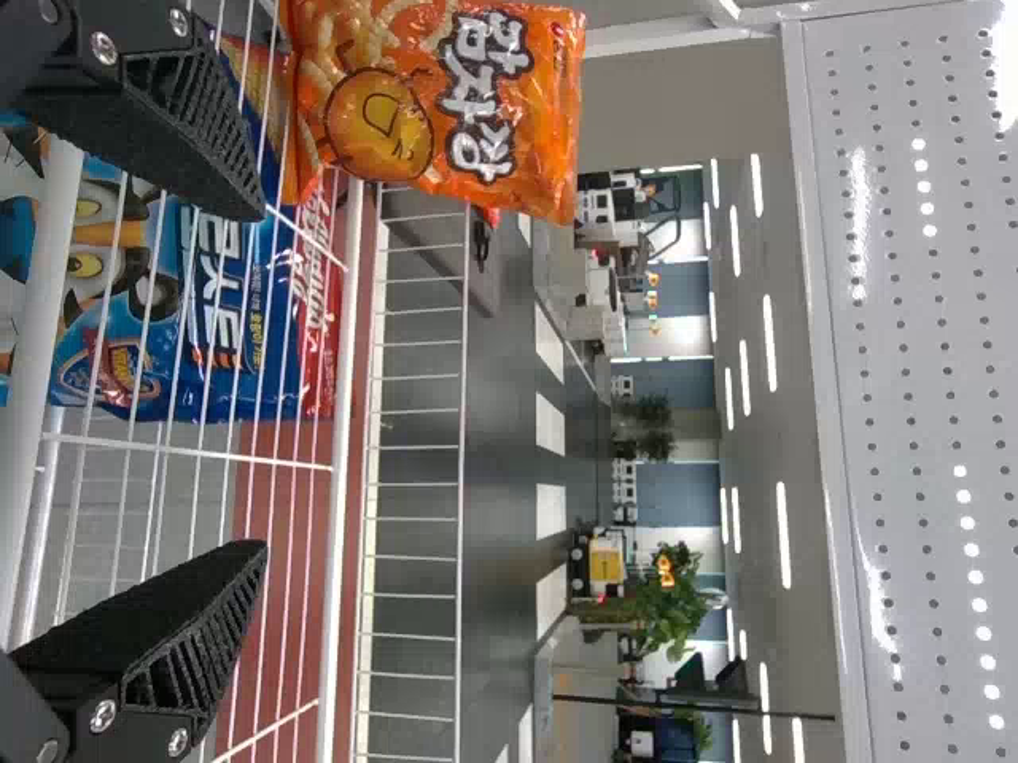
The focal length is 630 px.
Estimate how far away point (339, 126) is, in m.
0.414
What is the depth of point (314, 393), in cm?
48.0
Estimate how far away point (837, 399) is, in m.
0.388
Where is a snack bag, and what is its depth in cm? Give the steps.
Position in the image: (450, 96)
Edge pixels: (297, 97), (580, 116)
Span in the image = √((580 - 297)² + (116 - 97)²) = 284 px
Physical span ≈ 20.5 cm
Depth = focal length × physical span / span in the image = 630 × 20.5 / 284 = 45.5 cm
